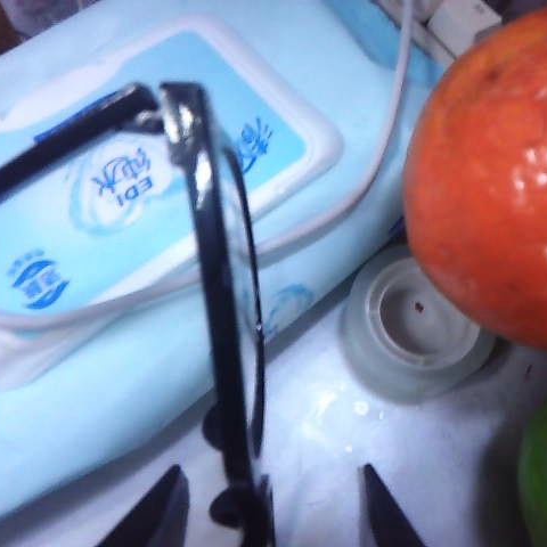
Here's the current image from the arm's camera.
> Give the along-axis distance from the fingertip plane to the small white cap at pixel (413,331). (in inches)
approximately 2.7 in
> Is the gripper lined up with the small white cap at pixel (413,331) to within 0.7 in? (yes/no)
no
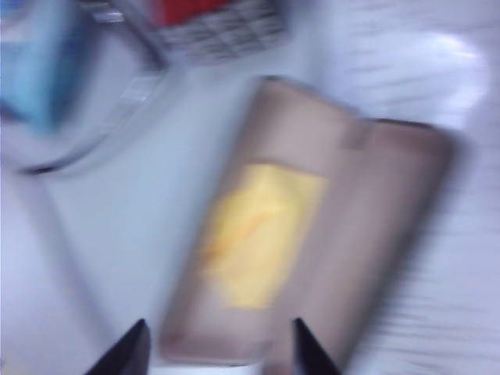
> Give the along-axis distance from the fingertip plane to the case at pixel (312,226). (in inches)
approximately 4.2 in
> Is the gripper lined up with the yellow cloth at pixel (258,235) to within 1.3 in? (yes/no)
no
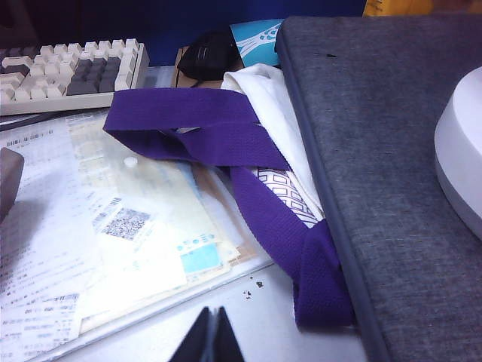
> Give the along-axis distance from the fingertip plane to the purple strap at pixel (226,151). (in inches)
approximately 6.8 in
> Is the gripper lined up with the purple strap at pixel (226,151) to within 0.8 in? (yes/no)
no
